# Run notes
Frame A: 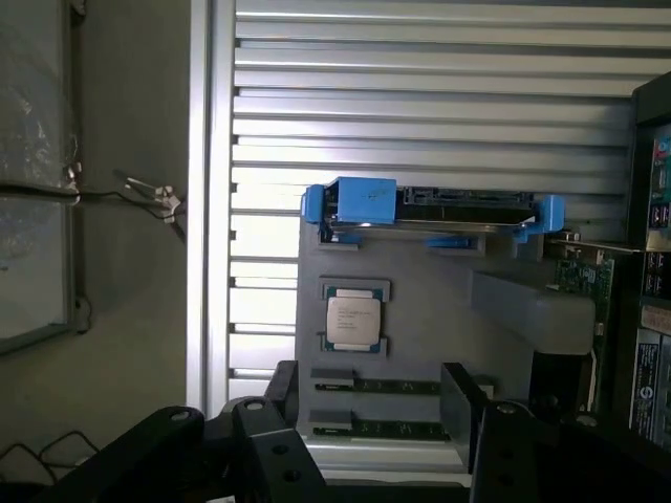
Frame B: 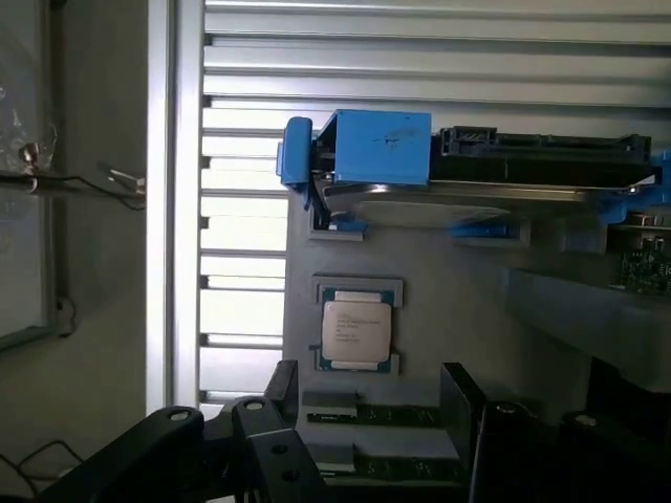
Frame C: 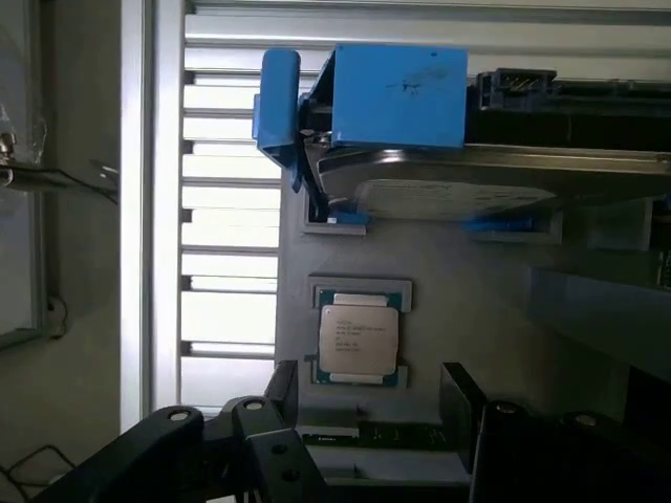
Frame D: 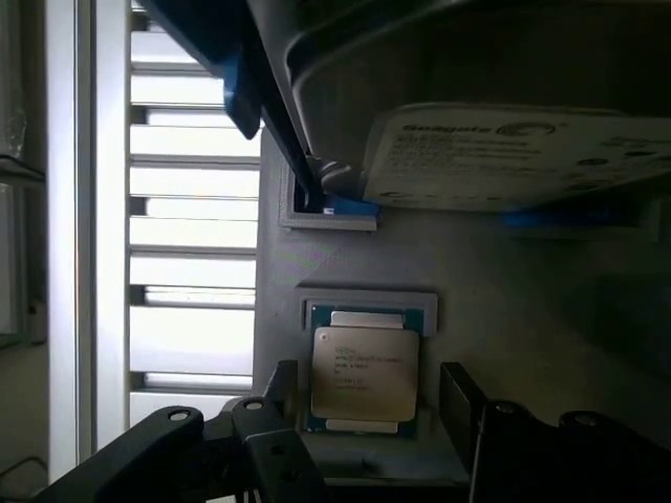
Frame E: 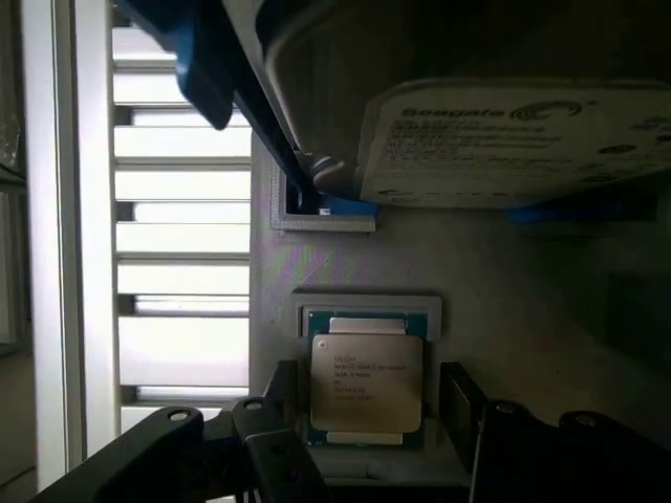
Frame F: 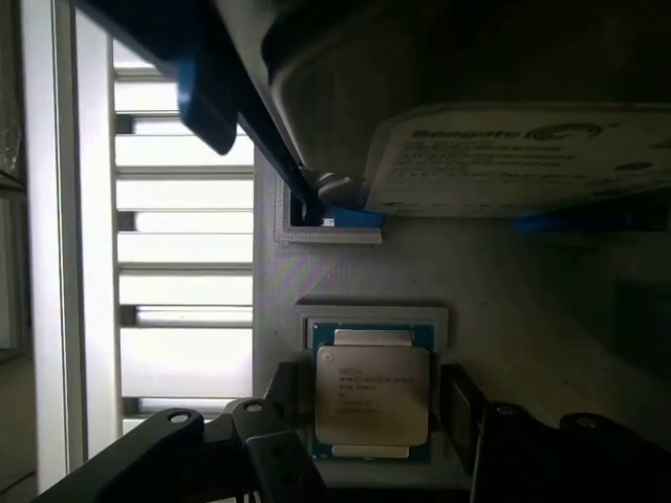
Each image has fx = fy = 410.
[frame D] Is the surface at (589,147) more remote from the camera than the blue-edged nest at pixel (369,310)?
No.
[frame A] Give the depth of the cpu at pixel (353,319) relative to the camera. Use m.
About 0.329 metres.
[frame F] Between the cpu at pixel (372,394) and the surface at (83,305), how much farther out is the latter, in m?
About 0.025 metres.
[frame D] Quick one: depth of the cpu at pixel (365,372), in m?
About 0.162 metres.
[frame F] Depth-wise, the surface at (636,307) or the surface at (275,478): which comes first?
The surface at (275,478).
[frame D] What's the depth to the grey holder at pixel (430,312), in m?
About 0.164 metres.
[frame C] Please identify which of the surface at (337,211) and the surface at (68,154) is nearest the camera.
The surface at (337,211).
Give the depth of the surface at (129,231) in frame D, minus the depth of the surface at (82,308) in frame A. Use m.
-0.977 metres.
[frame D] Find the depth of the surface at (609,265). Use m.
About 0.172 metres.
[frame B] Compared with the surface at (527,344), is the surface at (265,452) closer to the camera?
Yes.
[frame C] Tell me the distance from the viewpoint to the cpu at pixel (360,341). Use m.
About 0.222 metres.
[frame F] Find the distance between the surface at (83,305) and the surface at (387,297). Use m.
About 0.129 metres.
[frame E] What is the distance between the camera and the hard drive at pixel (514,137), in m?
About 0.064 metres.
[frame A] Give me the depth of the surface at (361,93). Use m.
About 0.341 metres.
